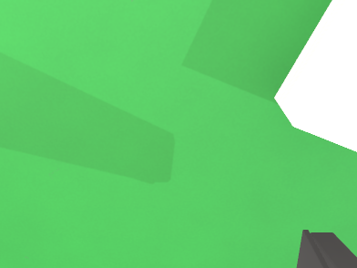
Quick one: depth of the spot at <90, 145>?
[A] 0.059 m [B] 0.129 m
B
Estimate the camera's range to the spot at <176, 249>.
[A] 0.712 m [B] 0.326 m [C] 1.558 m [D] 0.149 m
D
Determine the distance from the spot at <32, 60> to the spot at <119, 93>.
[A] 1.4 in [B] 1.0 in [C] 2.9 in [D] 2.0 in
B
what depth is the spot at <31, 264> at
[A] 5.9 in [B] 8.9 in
A
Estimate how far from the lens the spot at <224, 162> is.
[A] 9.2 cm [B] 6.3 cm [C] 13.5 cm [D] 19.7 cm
C
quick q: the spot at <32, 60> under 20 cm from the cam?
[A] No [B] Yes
B
